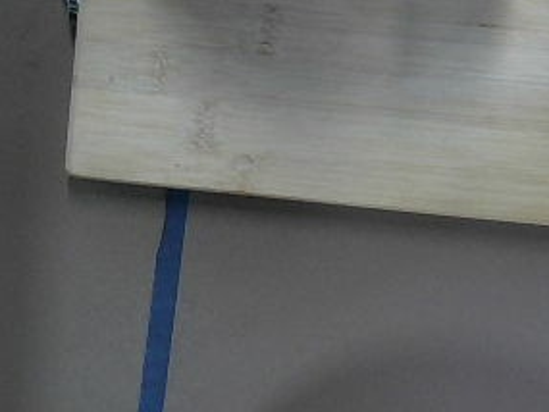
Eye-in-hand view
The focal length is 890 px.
* **depth to the spot at pixel (309,147):** 13.3 inches
* **the spot at pixel (501,49) camera depth:** 13.4 inches
* **the spot at pixel (309,147) to the spot at pixel (482,164) straight line:** 2.6 inches
* **sensor-to-spot at pixel (482,164) distance:** 13.6 inches
* **the spot at pixel (155,6) → the spot at pixel (359,176) length:** 3.9 inches
* **the spot at pixel (81,137) depth from viewpoint:** 13.0 inches
* **depth at the spot at pixel (155,6):** 12.8 inches
